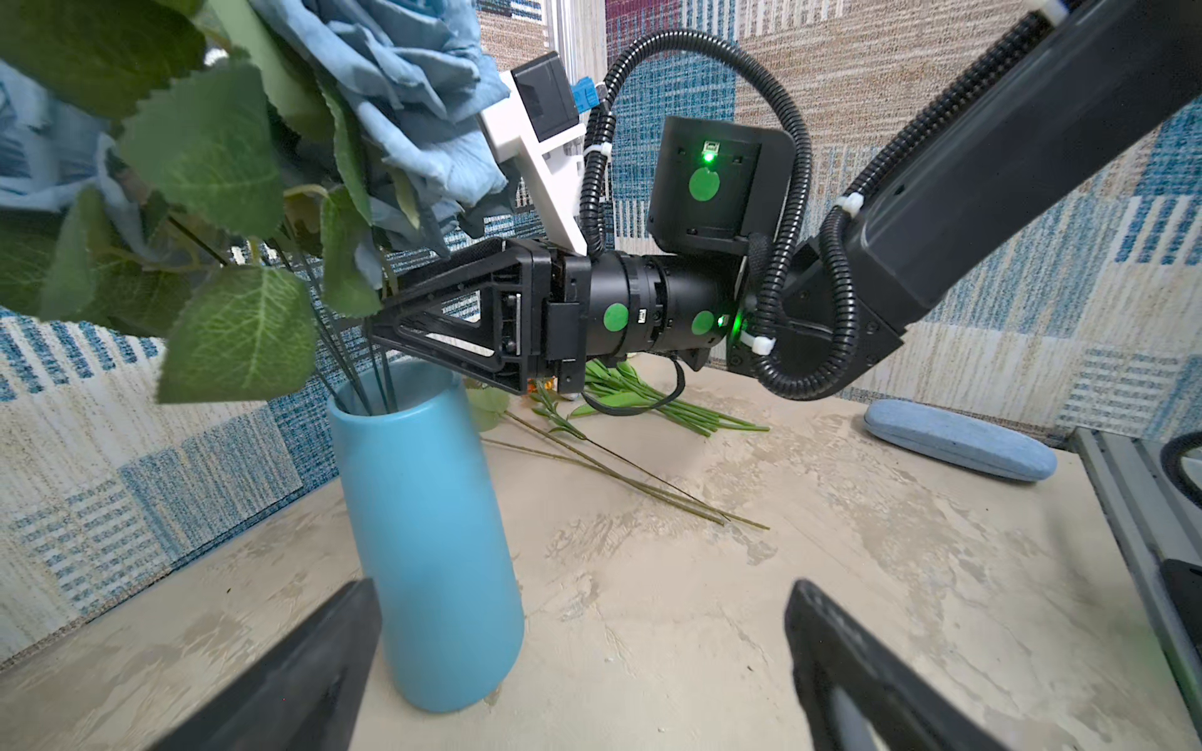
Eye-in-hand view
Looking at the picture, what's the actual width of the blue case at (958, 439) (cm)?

5.4

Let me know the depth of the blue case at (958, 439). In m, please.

0.450

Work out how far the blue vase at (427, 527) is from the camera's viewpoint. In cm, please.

23.6

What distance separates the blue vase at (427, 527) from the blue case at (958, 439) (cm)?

53.7

